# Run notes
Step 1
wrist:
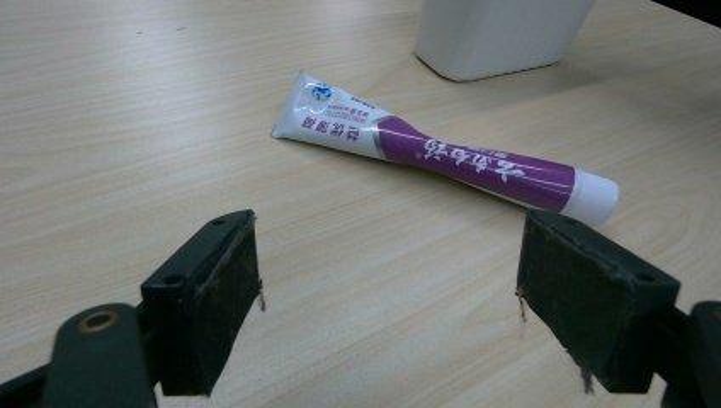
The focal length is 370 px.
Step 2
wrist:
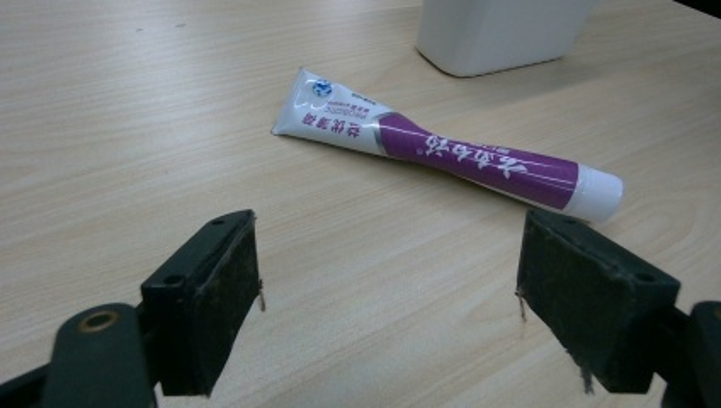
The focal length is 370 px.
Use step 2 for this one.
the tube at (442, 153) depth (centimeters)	20
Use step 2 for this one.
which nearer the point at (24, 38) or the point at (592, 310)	point at (592, 310)
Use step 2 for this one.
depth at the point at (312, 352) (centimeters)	14
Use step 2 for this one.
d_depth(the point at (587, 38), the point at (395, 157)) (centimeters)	19
